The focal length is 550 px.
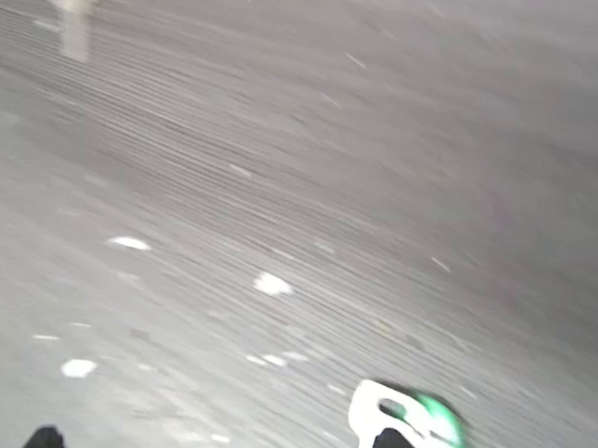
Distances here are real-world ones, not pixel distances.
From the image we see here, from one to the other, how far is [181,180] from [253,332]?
0.242ft

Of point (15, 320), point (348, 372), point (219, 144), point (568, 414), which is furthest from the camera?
point (15, 320)

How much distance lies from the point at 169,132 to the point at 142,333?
0.090m

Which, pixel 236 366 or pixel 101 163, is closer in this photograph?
pixel 236 366

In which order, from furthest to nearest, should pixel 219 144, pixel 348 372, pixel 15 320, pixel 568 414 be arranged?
1. pixel 15 320
2. pixel 219 144
3. pixel 348 372
4. pixel 568 414

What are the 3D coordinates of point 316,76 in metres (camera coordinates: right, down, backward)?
(0.006, -0.063, -0.245)

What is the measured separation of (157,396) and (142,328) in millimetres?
28

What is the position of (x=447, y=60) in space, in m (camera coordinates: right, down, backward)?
(0.059, -0.064, -0.231)

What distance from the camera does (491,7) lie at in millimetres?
228

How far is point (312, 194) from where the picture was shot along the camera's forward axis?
241mm

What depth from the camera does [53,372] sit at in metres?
0.268

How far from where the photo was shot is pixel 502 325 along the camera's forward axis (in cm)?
21.9

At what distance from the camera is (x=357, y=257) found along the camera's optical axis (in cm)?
23.4

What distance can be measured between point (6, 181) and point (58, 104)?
51mm

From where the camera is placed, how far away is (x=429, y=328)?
0.225 meters

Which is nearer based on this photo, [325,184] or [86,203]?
[325,184]

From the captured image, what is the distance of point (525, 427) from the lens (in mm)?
214

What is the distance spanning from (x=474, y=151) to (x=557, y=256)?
0.146 feet

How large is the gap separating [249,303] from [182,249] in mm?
40

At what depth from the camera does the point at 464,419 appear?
22.0 centimetres

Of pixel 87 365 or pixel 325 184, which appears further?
pixel 87 365

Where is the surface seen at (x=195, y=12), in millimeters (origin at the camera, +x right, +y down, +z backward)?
(-54, -101, -265)

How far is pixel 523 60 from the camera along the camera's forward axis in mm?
223
